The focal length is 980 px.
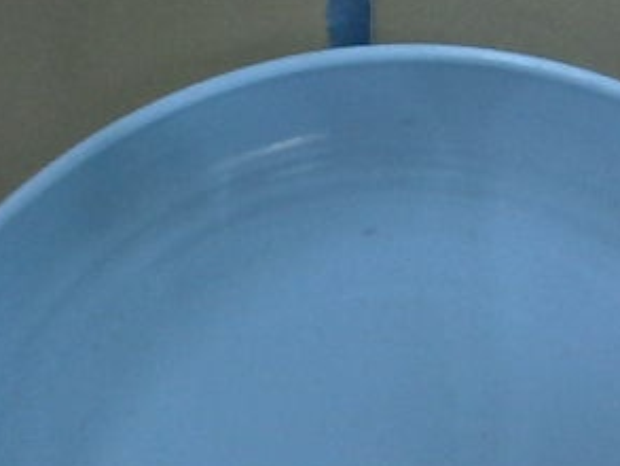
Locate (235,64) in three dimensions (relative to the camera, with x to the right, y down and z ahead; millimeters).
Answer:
(-15, -34, 197)

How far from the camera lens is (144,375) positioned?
0.608ft

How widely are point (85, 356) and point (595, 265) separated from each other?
0.318 ft

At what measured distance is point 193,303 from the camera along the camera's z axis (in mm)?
186

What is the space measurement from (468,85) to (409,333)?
0.048 m

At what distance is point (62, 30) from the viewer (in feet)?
0.653

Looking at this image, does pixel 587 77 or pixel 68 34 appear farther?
pixel 68 34

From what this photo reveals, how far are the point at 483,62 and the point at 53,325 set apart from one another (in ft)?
0.295

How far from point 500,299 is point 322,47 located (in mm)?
61

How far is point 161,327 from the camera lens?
0.186 meters

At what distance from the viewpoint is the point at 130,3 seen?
0.654ft

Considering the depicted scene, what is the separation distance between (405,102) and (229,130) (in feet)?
0.105

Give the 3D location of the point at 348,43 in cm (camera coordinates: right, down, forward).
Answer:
(0.8, -3.9, 19.7)

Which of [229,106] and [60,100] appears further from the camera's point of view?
[60,100]

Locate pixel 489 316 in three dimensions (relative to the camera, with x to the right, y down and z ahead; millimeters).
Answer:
(34, 16, 187)

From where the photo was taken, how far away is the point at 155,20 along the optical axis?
0.652 ft

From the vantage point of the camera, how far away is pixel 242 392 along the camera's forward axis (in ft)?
0.611

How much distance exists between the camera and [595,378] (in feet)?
0.606

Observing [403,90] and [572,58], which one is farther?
[572,58]

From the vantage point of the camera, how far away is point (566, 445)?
18.4 cm

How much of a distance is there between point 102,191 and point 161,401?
0.136 ft
